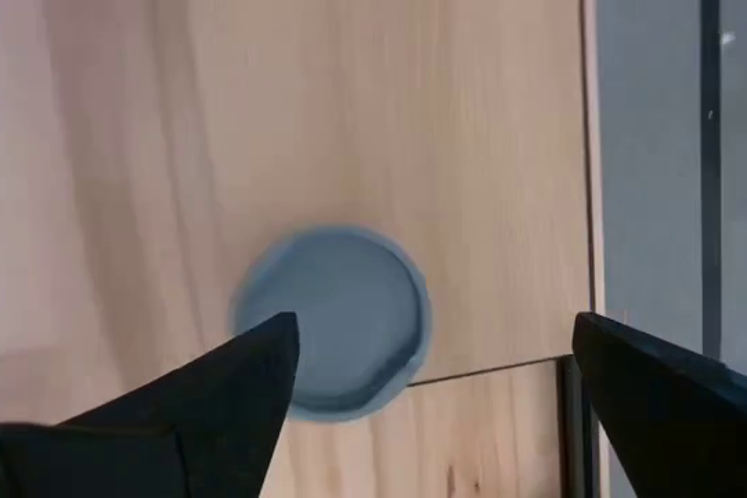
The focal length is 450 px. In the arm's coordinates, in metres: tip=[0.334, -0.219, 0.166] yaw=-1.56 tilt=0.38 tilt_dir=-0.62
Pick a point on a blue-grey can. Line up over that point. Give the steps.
Blue-grey can: at (331, 321)
Going straight down, the gripper lands at: (404, 300)
Offset right in the image ≈ -0.024 m
Offset up in the image ≈ -0.007 m
Image right, in the arm's axes = (cos(yaw), sin(yaw)) = (cos(-1.56), sin(-1.56)) = (0.011, -1.000)
Image up, in the arm's axes = (-sin(yaw), cos(yaw)) = (1.000, 0.011)
Move = offset right × image right + offset up × image up = -0.024 × (0.011, -1.000) + (-0.007) × (1.000, 0.011) = (-0.007, 0.024) m
New position = tip + move = (0.334, -0.219) + (-0.007, 0.024) = (0.327, -0.195) m
Length of the move = √((-0.007)² + 0.024²) = 0.025 m
Lined up before the move (within 0.02 m)? 0.025 ≥ 0.02, so no
